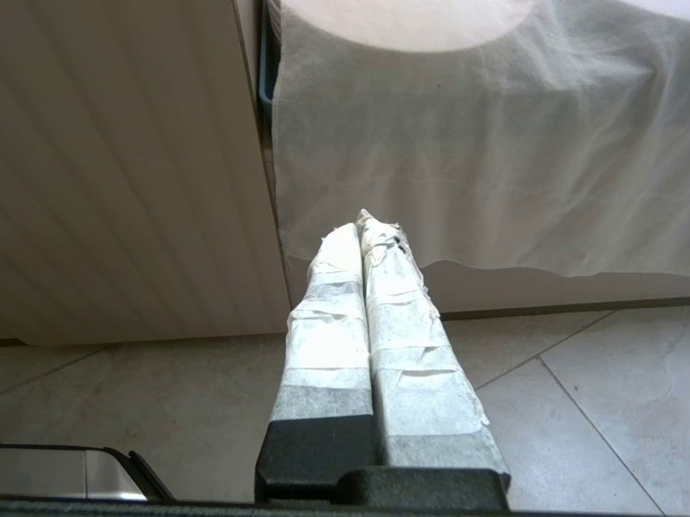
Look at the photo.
Find the distance between the surface at 46,375 and the surface at 635,93. Use millimetres. -> I'd say 846 mm.
From where this photo was taken, how far away is the surface at 281,239? Use millimetres. -> 504 mm or so.
Are the camera and the surface at 46,375 separated by more than 2000 mm? Reply YES or NO. -> NO
Estimate depth: the surface at 123,387. Use millimetres. -> I'd estimate 694 mm.
Using depth, how far is the surface at 281,239 from the surface at 306,242? Use millimetres. -> Best guess: 28 mm.
